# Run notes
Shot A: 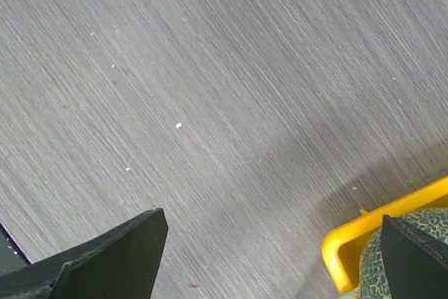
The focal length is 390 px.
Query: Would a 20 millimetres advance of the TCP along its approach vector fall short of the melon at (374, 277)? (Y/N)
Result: Y
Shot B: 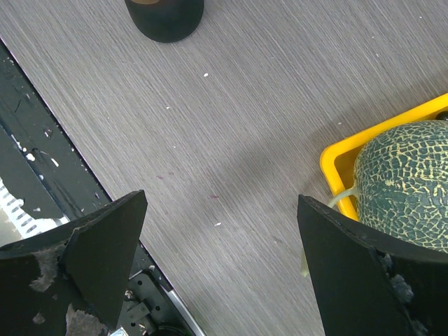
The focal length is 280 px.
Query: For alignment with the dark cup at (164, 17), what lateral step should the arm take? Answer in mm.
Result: Left: 61 millimetres
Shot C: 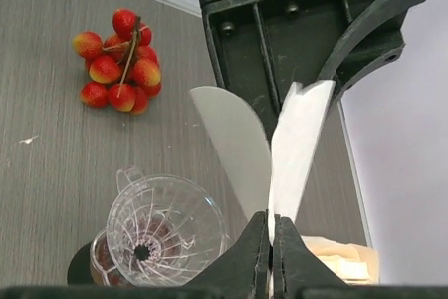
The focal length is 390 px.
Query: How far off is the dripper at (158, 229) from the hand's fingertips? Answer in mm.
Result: 266 millimetres
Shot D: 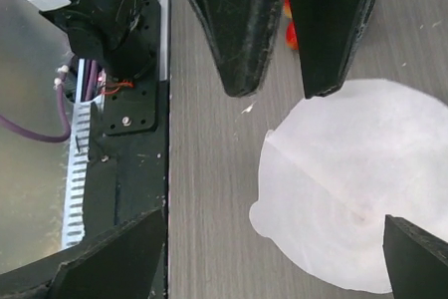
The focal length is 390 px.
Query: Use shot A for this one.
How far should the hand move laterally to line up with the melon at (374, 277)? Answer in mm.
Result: Right: 66 millimetres
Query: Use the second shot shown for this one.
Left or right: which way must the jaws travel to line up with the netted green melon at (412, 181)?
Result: Right
